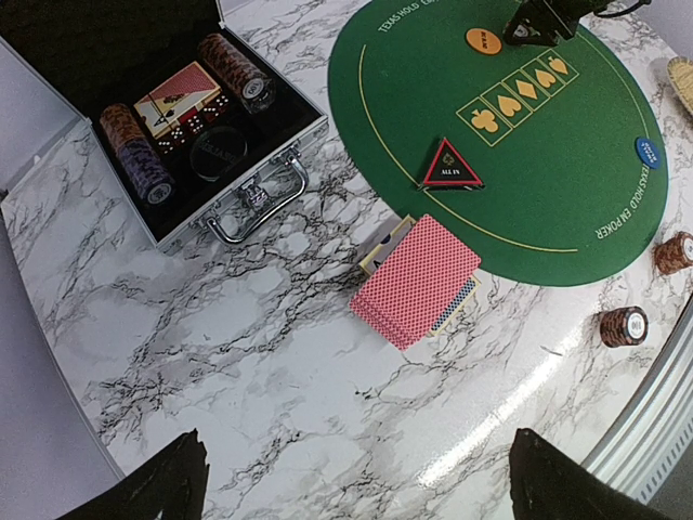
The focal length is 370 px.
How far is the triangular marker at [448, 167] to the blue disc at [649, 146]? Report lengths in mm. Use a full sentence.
A straight line from the triangular marker at [448, 167] to the blue disc at [649, 146] would be 324mm long.
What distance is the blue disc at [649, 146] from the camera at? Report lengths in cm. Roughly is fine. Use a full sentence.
The z-distance from the camera to the blue disc at [649, 146] is 37cm.
